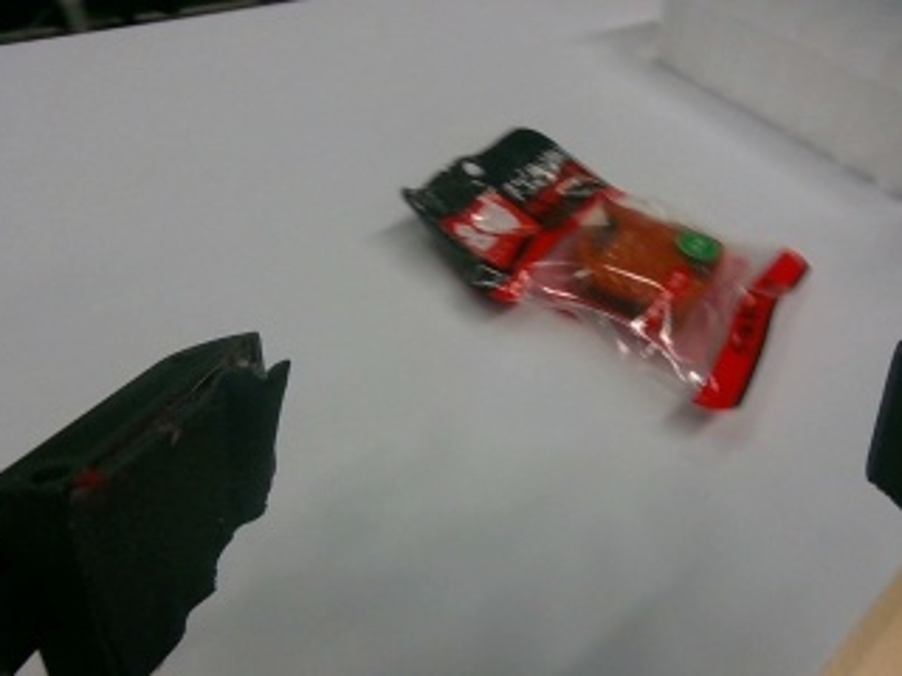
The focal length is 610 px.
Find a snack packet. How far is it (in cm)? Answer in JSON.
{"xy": [565, 246], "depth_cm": 24.7}
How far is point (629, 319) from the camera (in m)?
0.231
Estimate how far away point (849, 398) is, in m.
0.231
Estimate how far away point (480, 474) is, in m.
0.196
